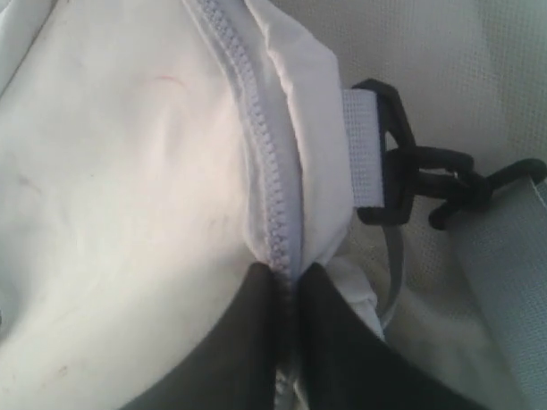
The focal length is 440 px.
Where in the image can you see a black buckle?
[419,173]

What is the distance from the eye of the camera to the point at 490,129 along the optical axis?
7.66 inches

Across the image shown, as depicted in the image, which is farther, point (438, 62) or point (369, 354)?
point (438, 62)

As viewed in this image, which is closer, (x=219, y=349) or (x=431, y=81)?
(x=219, y=349)

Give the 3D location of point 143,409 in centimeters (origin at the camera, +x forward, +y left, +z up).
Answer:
(6.1, 1.8, -2.8)

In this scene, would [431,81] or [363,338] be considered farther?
[431,81]

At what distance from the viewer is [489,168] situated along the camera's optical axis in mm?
195

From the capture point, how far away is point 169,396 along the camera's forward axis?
0.213 ft

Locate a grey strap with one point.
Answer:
(509,280)

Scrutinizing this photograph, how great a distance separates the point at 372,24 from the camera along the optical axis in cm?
22.0

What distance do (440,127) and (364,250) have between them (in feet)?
0.222

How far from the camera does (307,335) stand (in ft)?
0.269

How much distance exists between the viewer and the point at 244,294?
0.100 m

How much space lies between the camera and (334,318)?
8.7 centimetres

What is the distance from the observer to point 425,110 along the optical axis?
0.208m

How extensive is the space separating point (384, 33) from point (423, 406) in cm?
19.7

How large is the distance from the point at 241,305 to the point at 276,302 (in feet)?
0.035

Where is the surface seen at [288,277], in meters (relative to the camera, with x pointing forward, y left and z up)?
(0.106, -0.004, -0.017)

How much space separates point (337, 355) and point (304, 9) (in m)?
0.208
